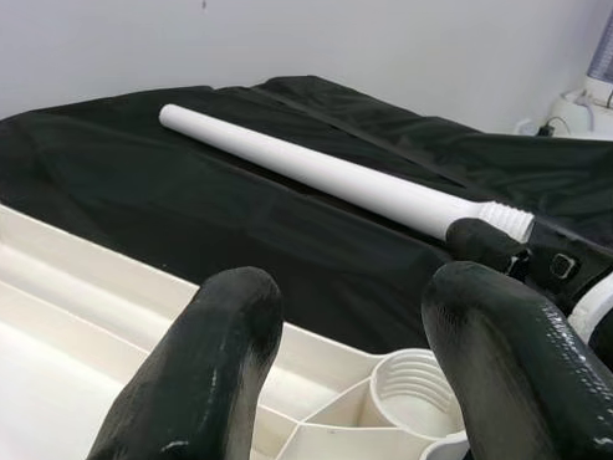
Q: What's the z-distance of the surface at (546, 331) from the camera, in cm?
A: 6.7 centimeters
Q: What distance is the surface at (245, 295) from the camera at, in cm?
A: 8.3 centimeters
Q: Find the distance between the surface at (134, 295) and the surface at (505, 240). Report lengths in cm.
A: 23.9 centimeters
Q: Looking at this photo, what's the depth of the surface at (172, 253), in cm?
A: 39.7 centimeters
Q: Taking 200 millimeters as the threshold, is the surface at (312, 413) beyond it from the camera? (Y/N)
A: Y
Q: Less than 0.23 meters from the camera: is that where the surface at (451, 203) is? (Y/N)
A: N
